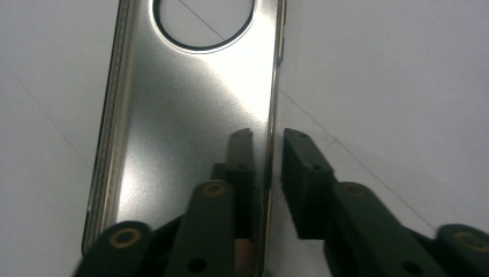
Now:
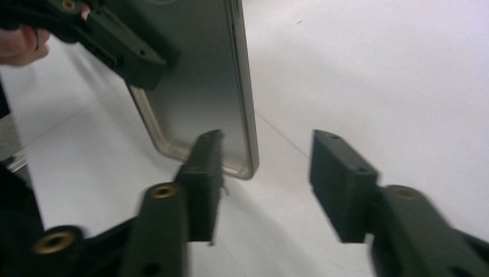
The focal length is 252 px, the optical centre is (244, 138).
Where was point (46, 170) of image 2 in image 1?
out of view
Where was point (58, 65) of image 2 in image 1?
out of view
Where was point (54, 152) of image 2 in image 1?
out of view
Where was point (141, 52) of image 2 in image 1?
moved
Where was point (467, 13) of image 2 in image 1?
out of view
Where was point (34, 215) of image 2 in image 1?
out of view
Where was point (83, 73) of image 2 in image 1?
out of view
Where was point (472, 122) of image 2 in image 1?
out of view
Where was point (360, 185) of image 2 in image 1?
on the gripper
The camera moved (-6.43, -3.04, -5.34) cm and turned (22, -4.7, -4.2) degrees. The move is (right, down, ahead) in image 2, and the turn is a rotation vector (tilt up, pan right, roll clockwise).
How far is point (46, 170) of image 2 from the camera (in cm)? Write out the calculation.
Match in image 1: out of view, so can't triangulate
Depth by eye ≈ 23.9 cm
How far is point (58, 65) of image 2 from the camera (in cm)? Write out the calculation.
Match in image 1: out of view, so can't triangulate
Depth by eye ≈ 32.2 cm
